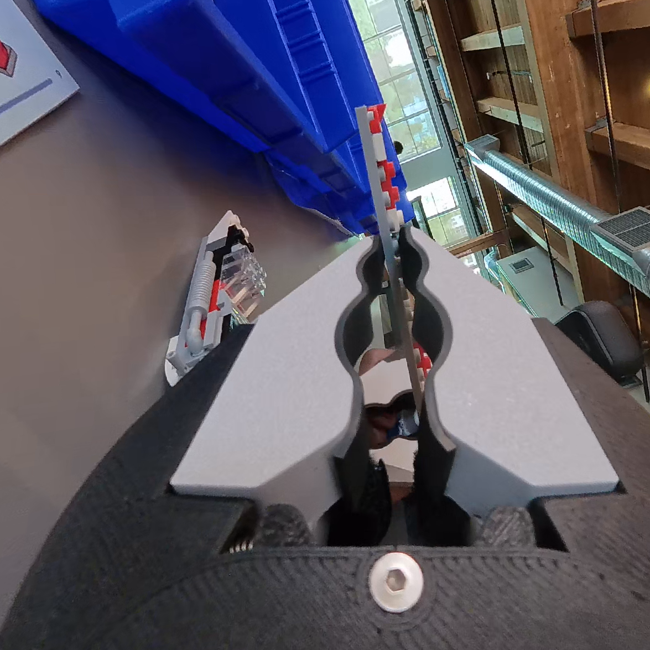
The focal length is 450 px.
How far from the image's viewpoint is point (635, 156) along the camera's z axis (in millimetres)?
3635

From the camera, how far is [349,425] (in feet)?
0.247

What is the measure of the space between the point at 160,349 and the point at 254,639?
11.6cm

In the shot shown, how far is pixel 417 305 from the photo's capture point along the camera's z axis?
4.08 inches

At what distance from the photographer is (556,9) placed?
12.923 feet

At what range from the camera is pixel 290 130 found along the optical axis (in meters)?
0.262

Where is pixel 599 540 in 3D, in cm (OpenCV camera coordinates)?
(3.6, 2.8, 5.6)

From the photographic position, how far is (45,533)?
10.3 cm

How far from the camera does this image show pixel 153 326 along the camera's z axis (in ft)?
0.511

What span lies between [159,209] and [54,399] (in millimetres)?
92

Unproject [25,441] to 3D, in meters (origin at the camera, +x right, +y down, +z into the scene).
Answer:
(-0.059, 0.023, 0.105)

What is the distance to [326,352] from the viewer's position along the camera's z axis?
0.089 metres

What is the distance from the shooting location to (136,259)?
0.526 feet

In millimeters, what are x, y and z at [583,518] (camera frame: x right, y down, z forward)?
(35, 26, 58)
